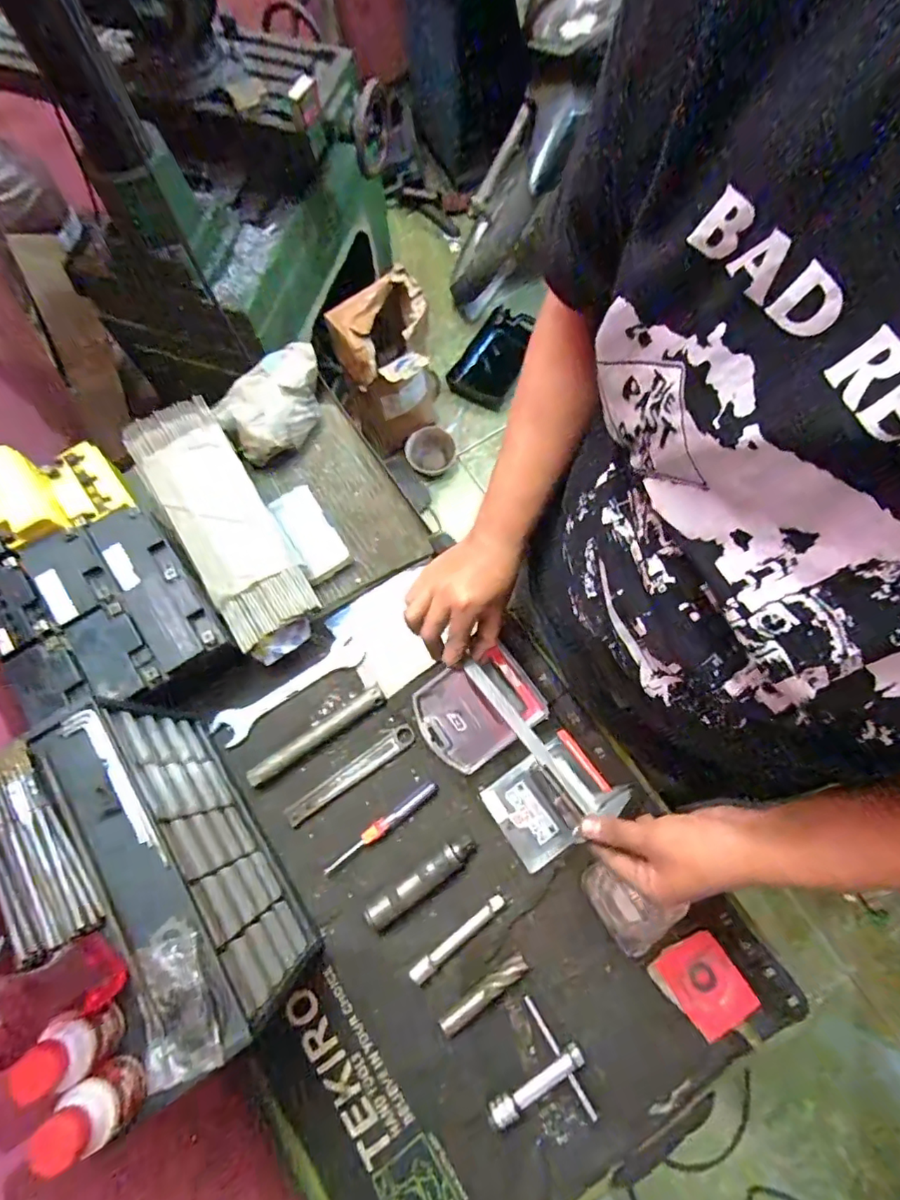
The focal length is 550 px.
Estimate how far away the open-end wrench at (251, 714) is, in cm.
67.7
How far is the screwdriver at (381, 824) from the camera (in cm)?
62.4
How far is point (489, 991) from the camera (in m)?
0.560
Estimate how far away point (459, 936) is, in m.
0.578
